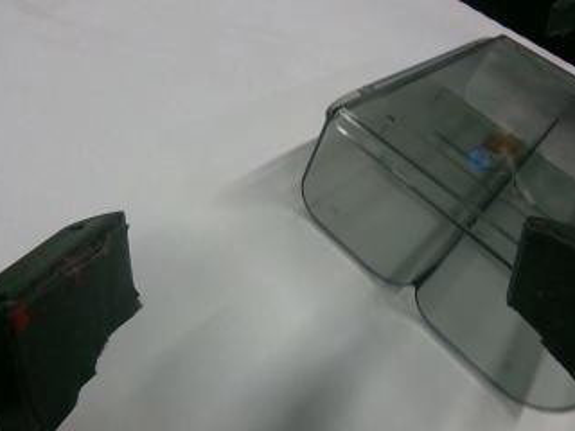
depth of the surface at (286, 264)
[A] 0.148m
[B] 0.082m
[A]
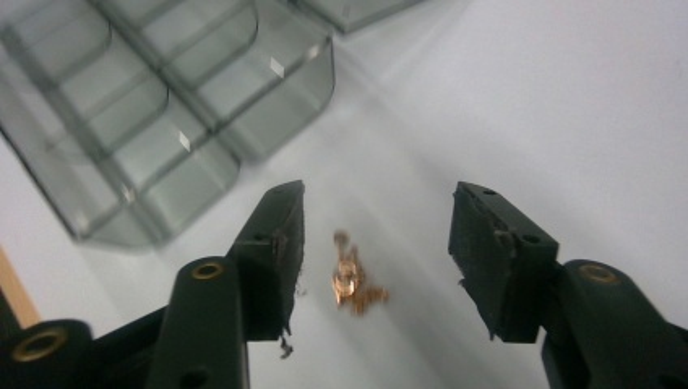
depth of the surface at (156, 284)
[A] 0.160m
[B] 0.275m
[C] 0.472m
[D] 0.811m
[A]
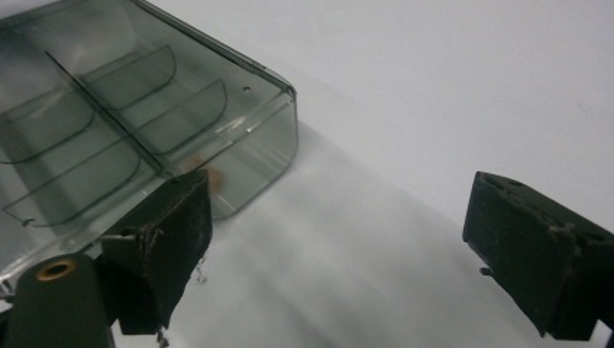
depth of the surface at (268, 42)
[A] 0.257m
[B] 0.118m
[A]
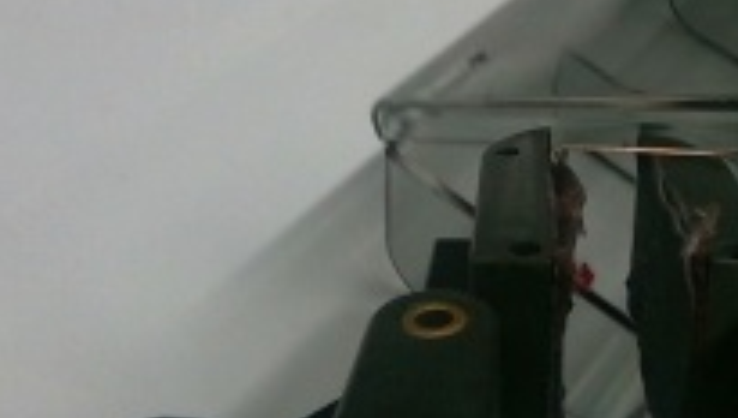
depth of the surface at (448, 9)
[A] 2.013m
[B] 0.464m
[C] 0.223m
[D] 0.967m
[C]
